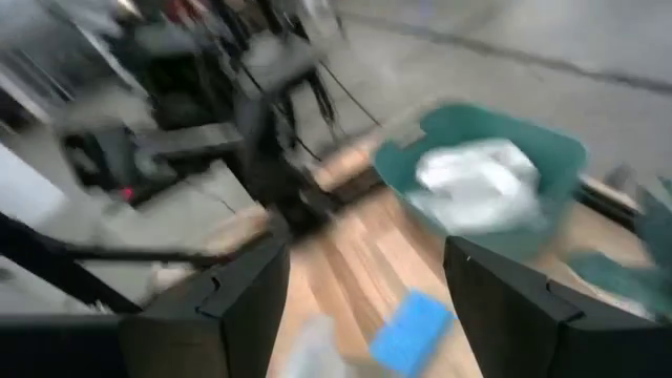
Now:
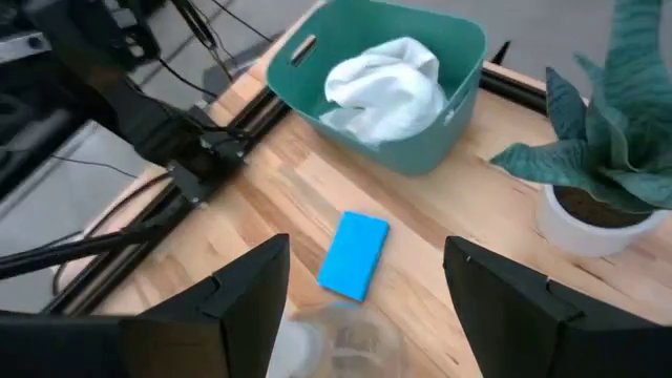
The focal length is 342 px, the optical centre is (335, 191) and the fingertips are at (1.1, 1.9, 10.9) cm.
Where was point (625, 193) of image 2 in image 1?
out of view
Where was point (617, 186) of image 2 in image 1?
out of view
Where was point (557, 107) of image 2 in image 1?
[647, 226]
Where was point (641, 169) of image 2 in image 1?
out of view
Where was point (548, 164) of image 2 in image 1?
[626, 276]
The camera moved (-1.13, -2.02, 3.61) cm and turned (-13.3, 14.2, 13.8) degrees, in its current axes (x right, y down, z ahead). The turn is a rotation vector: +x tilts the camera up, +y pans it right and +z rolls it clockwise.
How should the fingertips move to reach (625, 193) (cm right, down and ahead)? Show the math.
Match in image 1: out of view, so can't triangulate
Depth ≈ 25.2 cm
Right of the camera ≈ 21.6 cm
Down from the camera ≈ 0.2 cm
Offset = (right, down, depth) − fingertips = (21.6, 0.2, 25.2) − (1.1, 1.9, 10.9) = (20.5, -1.7, 14.3) cm
Between the fingers? no
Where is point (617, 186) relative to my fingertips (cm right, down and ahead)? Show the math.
Match in image 1: out of view, so can't triangulate
Depth ≈ 25.7 cm
Right of the camera ≈ 21.5 cm
Down from the camera ≈ -0.4 cm
Offset = (right, down, depth) − fingertips = (21.5, -0.4, 25.7) − (1.1, 1.9, 10.9) = (20.4, -2.3, 14.8) cm
Between the fingers? no
